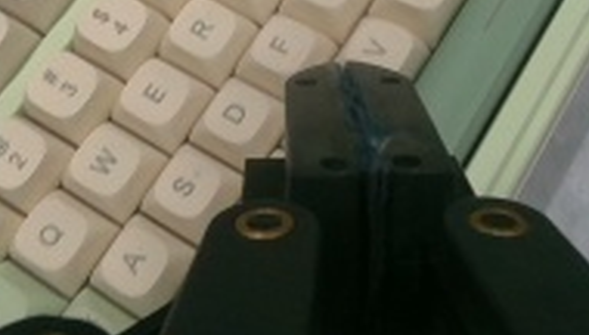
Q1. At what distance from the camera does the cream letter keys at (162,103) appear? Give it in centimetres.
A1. The cream letter keys at (162,103) sits about 14.9 cm away.

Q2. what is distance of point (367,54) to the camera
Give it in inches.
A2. 5.8 in from the camera.

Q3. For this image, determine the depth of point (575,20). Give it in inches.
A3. 6.0 in.

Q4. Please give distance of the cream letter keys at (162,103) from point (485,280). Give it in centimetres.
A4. Around 9.8 cm.

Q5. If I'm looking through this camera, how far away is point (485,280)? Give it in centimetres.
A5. It's about 6.8 cm away.

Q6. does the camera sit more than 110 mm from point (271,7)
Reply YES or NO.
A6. YES.

